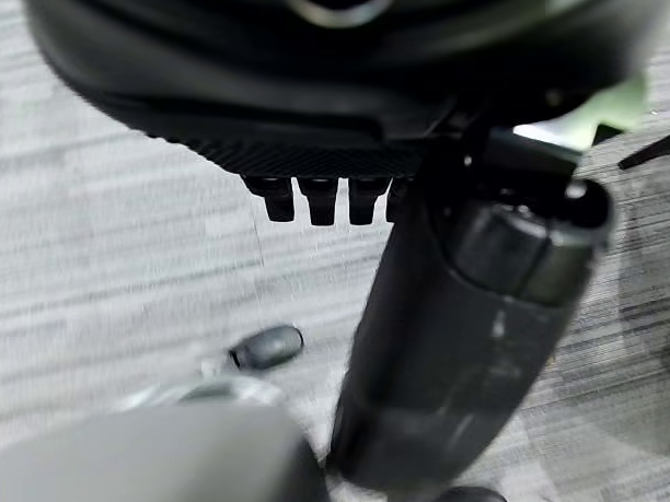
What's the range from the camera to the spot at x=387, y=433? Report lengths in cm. 6.9
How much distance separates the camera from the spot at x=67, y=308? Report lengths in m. 0.604
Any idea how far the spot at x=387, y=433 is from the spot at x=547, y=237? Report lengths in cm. 5.1
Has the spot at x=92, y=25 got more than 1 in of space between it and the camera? yep
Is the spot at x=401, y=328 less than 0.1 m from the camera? yep
